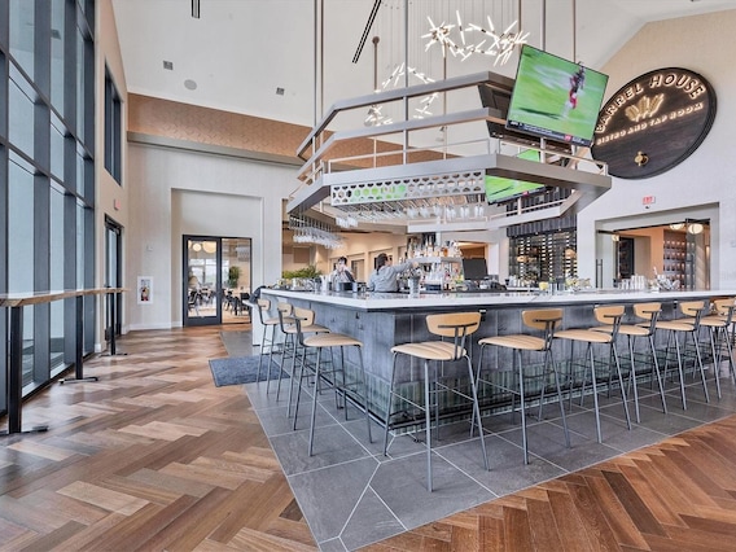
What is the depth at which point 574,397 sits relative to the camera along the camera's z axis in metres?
3.64

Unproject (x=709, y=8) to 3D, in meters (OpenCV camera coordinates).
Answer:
(6.46, -5.08, 7.28)

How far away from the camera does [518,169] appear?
3.21 meters

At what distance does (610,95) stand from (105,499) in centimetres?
1165

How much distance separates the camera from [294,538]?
1630 mm

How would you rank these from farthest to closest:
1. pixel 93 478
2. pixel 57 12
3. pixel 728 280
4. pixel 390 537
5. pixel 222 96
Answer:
pixel 222 96 > pixel 728 280 > pixel 57 12 > pixel 93 478 > pixel 390 537

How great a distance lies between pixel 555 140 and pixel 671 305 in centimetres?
274

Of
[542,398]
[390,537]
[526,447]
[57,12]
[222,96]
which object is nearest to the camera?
[390,537]

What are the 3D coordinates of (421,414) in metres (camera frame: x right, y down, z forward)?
(0.42, 1.09, 2.91)

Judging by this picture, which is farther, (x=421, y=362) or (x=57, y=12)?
(x=57, y=12)

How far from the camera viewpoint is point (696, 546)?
1.68 meters

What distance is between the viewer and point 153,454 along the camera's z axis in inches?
93.7

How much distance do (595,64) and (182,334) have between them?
460 inches

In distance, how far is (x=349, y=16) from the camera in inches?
260

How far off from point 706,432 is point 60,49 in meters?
7.99

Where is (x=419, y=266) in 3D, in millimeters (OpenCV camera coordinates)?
(872, -167, 6409)

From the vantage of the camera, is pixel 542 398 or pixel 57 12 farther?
pixel 57 12

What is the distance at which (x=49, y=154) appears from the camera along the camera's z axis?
3.99 metres

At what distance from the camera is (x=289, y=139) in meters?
10.1

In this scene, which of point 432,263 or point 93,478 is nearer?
point 93,478

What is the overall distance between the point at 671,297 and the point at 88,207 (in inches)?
312

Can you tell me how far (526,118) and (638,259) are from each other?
975 cm

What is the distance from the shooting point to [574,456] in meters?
2.46
